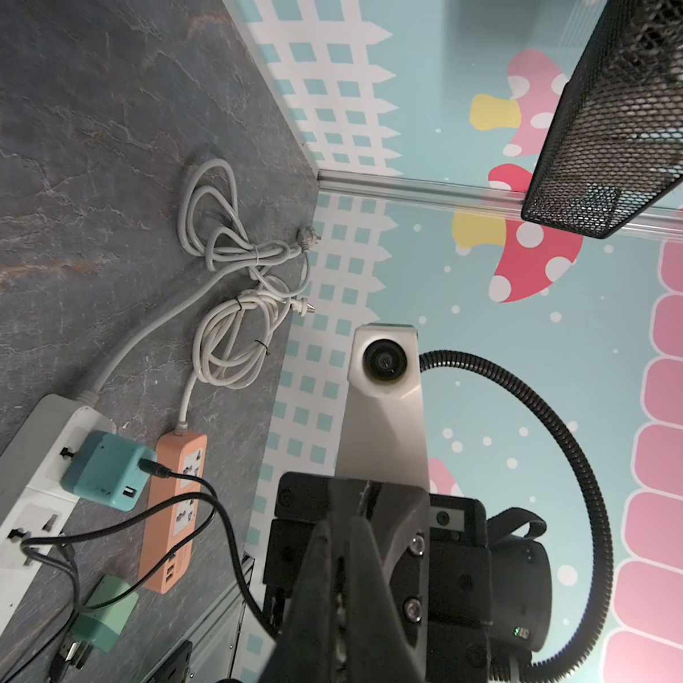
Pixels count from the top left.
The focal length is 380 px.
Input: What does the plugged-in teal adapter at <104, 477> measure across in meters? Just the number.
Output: 0.052
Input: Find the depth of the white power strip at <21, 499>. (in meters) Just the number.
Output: 0.237
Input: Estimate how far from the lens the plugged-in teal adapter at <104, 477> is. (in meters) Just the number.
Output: 0.257
